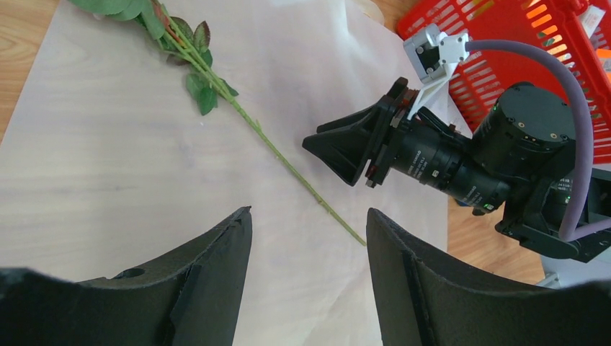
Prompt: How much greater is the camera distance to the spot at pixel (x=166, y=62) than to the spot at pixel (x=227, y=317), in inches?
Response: 8.4 in.

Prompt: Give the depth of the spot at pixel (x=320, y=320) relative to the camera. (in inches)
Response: 14.0 in.

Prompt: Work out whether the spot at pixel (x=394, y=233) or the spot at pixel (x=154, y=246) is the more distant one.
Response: The spot at pixel (x=154, y=246).

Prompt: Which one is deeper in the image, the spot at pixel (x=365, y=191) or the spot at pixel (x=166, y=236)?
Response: The spot at pixel (x=365, y=191).

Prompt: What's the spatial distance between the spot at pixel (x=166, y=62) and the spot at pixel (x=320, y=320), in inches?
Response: 12.9 in.

